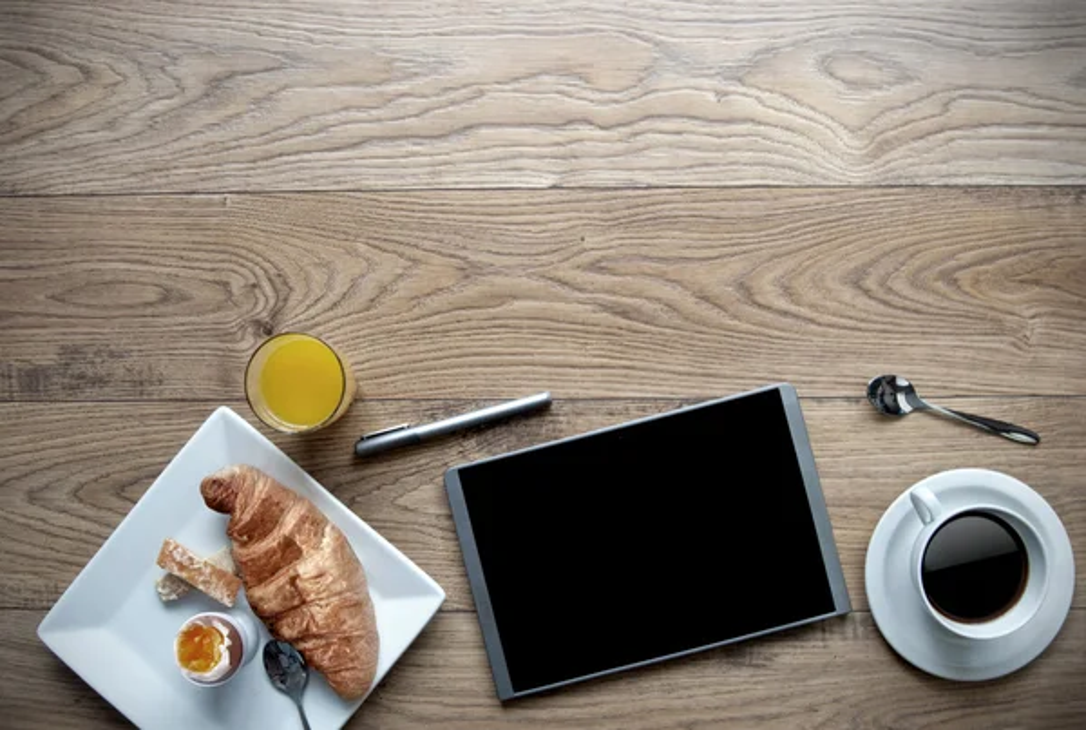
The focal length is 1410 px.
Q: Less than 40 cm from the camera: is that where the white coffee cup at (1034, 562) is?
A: No.
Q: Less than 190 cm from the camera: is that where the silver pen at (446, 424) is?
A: Yes.
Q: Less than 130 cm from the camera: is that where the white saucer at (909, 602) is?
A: Yes.
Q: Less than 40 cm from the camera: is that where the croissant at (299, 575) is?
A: No.
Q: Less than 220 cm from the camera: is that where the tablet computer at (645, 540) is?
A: Yes.
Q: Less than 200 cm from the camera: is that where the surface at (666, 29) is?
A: Yes.
